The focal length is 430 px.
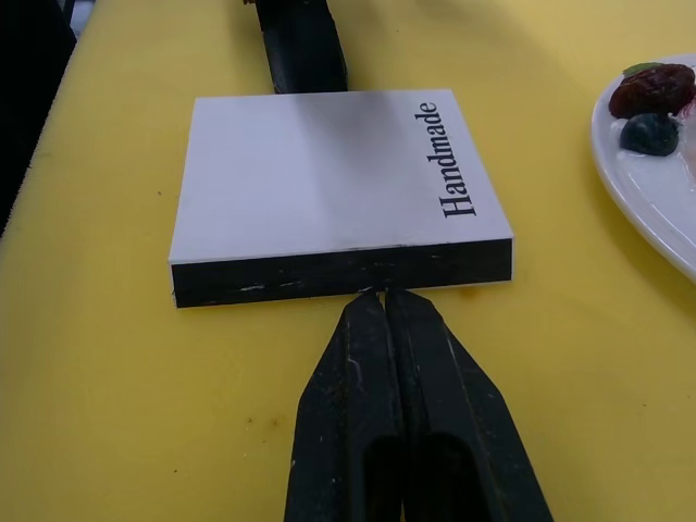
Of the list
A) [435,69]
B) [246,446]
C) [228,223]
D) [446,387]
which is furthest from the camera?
[435,69]

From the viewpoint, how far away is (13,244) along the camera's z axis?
11.6 centimetres

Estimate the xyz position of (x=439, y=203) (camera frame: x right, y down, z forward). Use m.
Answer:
(0.025, -0.014, 0.115)

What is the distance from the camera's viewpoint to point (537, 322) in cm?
10.6

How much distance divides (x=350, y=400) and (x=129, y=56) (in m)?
0.17

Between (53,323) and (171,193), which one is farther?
(171,193)

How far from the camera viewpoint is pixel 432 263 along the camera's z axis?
10.8 cm

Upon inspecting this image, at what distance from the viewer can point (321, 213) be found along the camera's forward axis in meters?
0.11

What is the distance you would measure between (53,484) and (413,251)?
91mm

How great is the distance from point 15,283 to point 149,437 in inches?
2.29

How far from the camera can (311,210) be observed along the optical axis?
0.11m

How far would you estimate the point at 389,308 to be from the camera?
0.304 feet

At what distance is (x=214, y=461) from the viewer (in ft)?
0.28

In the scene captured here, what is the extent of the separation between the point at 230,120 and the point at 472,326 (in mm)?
96

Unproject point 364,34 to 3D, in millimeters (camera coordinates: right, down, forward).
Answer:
(7, -97, 184)

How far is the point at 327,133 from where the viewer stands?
0.13 meters

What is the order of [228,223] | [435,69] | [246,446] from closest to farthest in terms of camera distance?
[246,446] → [228,223] → [435,69]

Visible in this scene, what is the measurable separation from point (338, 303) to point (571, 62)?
0.15m

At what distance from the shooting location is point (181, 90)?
15.7 centimetres

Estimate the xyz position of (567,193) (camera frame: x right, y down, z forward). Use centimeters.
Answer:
(6.8, -2.0, 13.1)

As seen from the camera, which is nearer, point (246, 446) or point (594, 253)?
point (246, 446)

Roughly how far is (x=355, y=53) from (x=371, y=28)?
2.3 centimetres

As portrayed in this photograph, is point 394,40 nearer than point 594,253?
No
